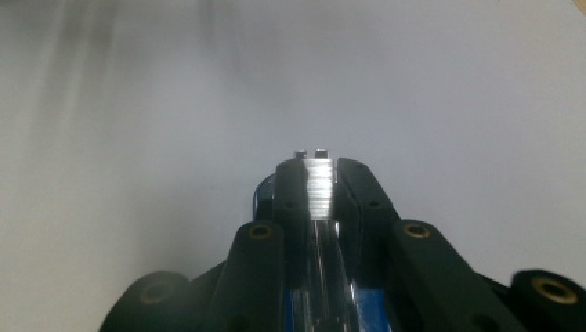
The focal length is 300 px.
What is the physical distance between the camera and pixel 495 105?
0.188 metres

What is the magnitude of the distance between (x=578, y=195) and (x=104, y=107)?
28.0 centimetres

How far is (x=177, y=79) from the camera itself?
0.204m

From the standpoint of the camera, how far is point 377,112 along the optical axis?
18.7cm

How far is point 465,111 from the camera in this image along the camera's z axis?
0.610 ft

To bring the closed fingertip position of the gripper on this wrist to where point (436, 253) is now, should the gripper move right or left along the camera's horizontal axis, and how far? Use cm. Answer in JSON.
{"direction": "right", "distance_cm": 2.1}

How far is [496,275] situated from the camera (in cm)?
13.8

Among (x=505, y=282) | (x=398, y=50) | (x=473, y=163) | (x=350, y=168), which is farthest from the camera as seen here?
(x=398, y=50)

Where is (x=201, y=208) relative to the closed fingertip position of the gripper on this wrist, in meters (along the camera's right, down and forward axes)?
(-0.057, 0.014, 0.045)

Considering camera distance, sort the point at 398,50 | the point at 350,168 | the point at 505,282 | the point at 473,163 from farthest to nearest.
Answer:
the point at 398,50 → the point at 473,163 → the point at 505,282 → the point at 350,168

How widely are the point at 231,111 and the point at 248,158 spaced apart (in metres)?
0.037

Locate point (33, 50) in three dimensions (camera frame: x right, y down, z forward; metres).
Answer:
(-0.192, -0.086, 0.221)

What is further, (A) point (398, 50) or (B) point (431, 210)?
(A) point (398, 50)

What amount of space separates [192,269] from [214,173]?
52 mm

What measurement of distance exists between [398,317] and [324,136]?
125mm

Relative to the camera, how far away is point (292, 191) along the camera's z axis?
0.085 metres

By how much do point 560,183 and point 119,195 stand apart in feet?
0.782

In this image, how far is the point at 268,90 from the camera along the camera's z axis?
0.198 meters

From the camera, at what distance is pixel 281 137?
0.586 ft

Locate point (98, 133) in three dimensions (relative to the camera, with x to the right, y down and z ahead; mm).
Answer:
(-118, -20, 183)

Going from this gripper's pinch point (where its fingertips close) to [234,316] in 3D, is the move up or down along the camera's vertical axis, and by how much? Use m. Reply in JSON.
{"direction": "down", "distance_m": 0.016}

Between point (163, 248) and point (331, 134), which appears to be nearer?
point (163, 248)

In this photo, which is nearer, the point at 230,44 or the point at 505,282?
the point at 505,282

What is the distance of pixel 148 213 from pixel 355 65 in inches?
6.32

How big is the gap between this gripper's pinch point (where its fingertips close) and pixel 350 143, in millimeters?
72

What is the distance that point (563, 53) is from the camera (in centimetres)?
21.0

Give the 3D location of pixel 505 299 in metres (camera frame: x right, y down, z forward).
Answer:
(0.043, 0.027, 0.060)
